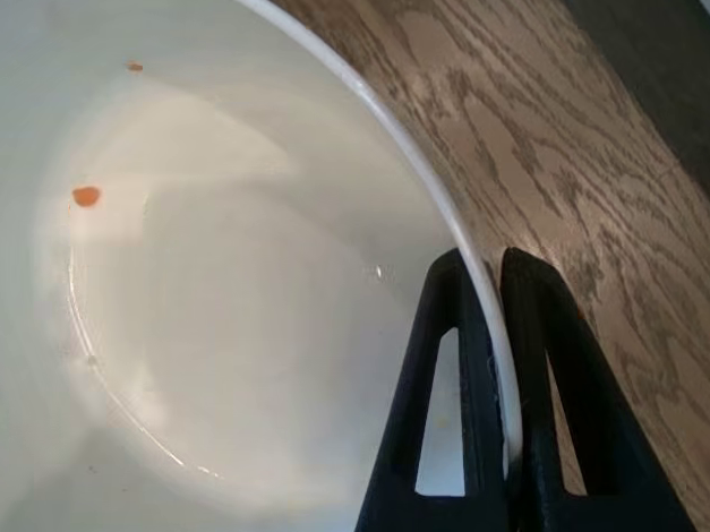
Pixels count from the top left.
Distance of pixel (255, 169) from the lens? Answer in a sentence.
Pixel (255, 169) sits about 14.9 centimeters away.

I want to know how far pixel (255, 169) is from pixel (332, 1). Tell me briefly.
Roughly 55.7 centimeters in a straight line.

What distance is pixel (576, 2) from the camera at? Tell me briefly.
64.0 centimeters from the camera.

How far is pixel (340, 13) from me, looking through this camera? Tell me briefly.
66.3 centimeters.

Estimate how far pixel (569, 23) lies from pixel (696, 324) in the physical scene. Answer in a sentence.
I'd say 29.0 centimeters.

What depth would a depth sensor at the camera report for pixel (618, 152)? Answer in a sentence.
Its depth is about 63.2 centimeters.

